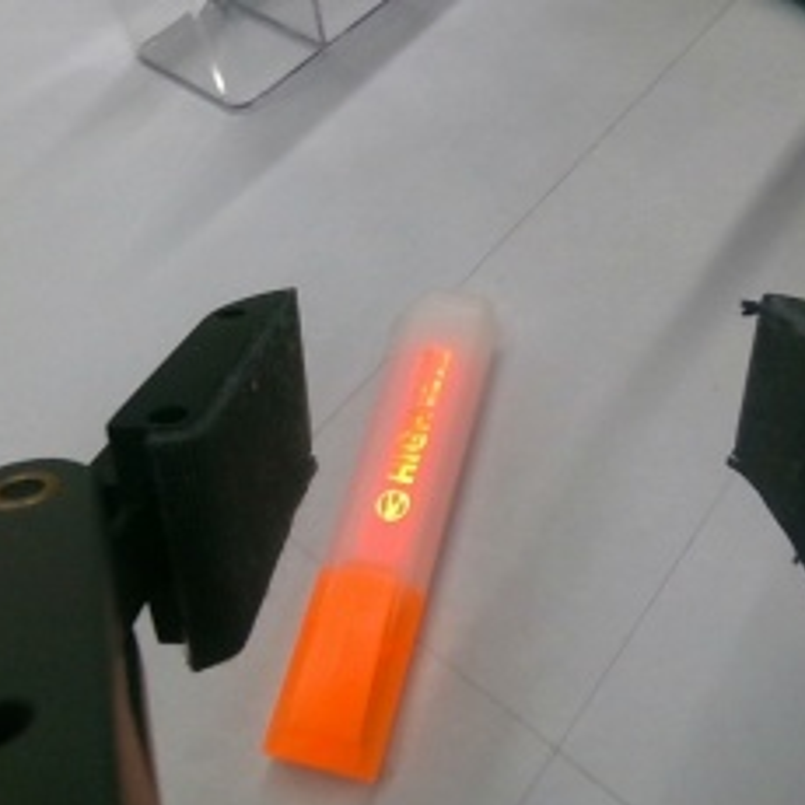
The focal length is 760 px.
Prompt: Along whichever side is longest, how long is the orange highlighter? Tell me briefly.
Response: Around 11.7 cm, longest side.

Prompt: What's the depth to the orange highlighter? Tell me briefly.
Response: 17.2 cm, roughly.

Prompt: The orange highlighter width? Tell me briefly.
Response: Somewhere near 2.3 cm.

